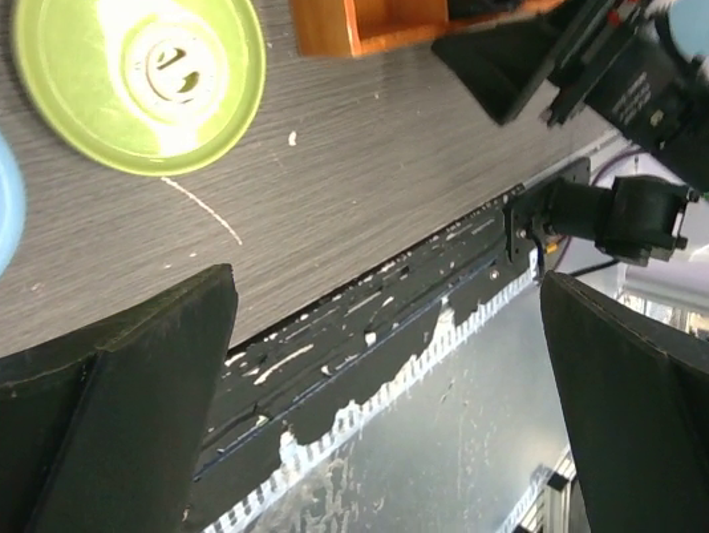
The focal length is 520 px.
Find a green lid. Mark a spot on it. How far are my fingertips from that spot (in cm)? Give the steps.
Where the fingertips would meet: pixel (387, 276), depth ≈ 14.9 cm
Green lid: pixel (138, 44), depth ≈ 24.0 cm
Forward = object depth - fingertip depth = 24.0 - 14.9 = 9.1 cm
Right of the fingertips ≈ -11.7 cm
Down from the fingertips ≈ -9.7 cm
Distance = sqrt(forward^2 + right^2 + down^2) = sqrt(9.1^2 + (-11.7)^2 + (-9.7)^2) = 17.7 cm
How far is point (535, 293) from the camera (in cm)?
63.7
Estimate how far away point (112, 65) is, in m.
0.232
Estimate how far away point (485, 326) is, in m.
0.556
